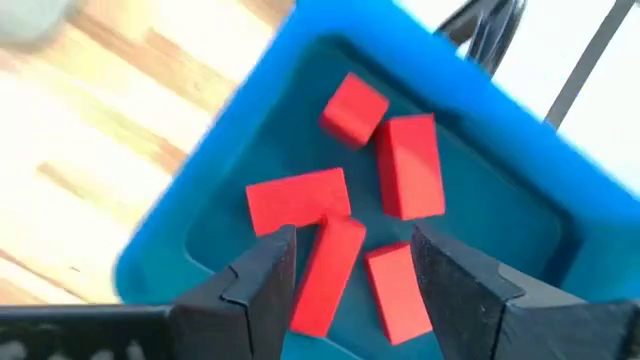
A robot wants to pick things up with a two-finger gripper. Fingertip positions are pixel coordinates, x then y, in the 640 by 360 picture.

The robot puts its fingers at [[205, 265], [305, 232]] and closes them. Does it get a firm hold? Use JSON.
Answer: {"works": false, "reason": "finger_hits_object"}

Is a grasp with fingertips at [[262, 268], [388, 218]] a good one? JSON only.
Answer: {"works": false, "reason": "blocked"}

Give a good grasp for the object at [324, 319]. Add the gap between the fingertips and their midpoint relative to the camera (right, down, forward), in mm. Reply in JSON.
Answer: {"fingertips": [[252, 251], [362, 201]], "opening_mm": 78, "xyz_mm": [-11, 30, 212]}

